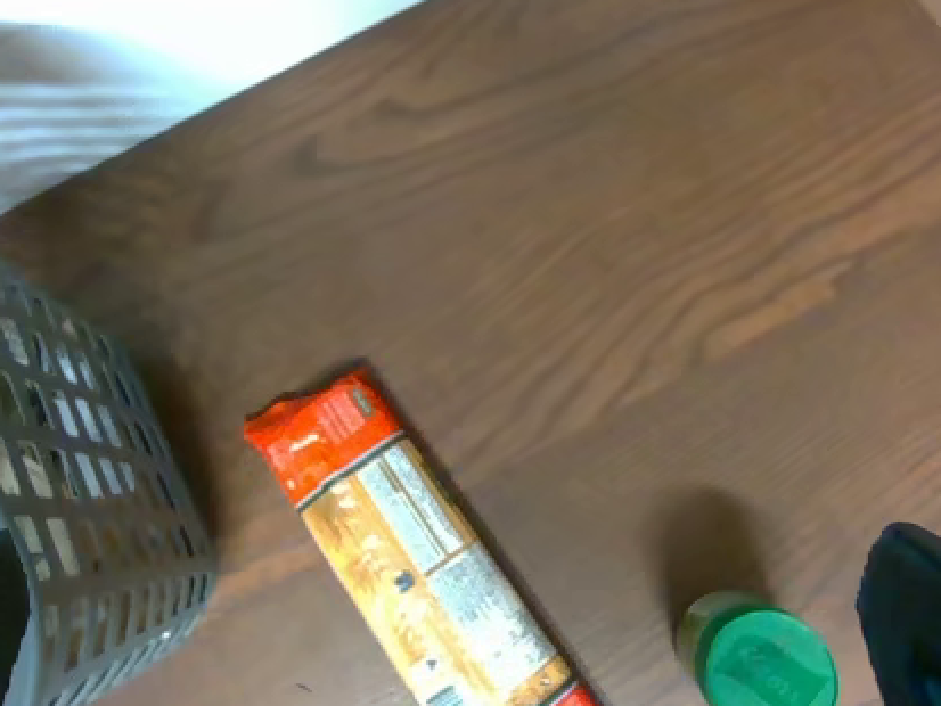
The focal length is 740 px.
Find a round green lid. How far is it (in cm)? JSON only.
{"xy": [768, 670], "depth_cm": 37.1}
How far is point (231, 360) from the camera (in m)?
0.530
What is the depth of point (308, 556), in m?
0.491
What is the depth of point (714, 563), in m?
0.463
